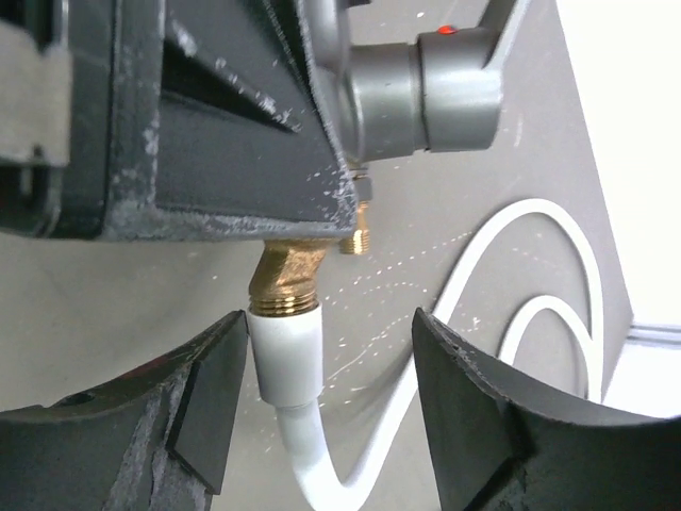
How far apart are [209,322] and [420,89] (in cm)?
15.4

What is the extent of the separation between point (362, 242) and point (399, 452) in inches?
6.51

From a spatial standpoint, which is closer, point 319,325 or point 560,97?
point 319,325

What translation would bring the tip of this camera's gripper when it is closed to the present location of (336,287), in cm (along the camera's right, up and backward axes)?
(0.1, 0.1, -13.0)

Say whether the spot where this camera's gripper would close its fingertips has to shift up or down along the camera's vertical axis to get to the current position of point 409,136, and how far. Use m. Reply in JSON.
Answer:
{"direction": "up", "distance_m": 0.070}

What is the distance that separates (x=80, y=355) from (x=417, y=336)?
0.150 metres

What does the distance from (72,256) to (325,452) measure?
0.453 feet

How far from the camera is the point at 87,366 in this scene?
0.606 ft

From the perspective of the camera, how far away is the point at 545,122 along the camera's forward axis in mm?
496

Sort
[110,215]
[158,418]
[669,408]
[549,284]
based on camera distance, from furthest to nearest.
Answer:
[669,408] > [549,284] > [158,418] > [110,215]

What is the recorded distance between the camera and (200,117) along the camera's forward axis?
65mm

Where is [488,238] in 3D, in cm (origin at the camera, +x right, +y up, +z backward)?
(14.0, 1.9, -39.2)

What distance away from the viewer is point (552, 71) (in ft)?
1.681

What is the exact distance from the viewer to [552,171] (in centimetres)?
50.8

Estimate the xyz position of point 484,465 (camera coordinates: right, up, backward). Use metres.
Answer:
(0.025, -0.036, -0.072)

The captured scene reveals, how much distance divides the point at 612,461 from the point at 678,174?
28.09 inches

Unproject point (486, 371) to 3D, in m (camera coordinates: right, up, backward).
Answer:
(0.032, -0.024, -0.089)

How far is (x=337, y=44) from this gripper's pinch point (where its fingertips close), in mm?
101

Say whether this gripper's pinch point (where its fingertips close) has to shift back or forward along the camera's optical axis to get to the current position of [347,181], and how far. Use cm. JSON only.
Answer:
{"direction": "back", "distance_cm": 4.2}

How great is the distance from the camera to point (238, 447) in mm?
231

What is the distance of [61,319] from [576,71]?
2.137 ft

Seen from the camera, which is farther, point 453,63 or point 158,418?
point 453,63

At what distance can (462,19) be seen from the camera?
38.4 cm

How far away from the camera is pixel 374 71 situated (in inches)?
6.23

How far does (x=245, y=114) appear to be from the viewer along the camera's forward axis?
74mm

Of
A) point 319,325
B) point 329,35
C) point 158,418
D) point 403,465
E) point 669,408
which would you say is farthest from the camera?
point 669,408

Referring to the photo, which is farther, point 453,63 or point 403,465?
point 403,465
